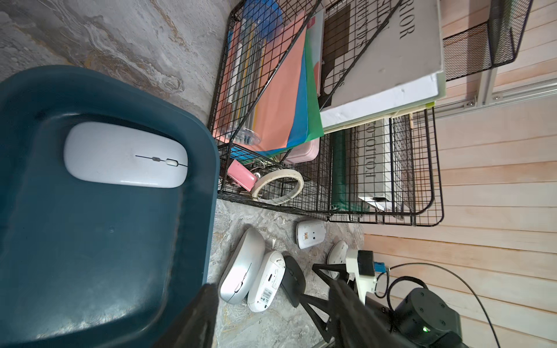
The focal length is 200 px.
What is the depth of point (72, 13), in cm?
19.6
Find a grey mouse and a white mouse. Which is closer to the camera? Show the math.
Grey mouse: pixel (242, 268), depth ≈ 30.0 cm
White mouse: pixel (111, 154), depth ≈ 19.0 cm
Compare the depths: 19.0 < 30.0
Answer: white mouse
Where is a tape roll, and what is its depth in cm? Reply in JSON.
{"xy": [283, 173], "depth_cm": 29.7}
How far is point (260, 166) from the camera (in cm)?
29.3
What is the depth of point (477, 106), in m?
0.650
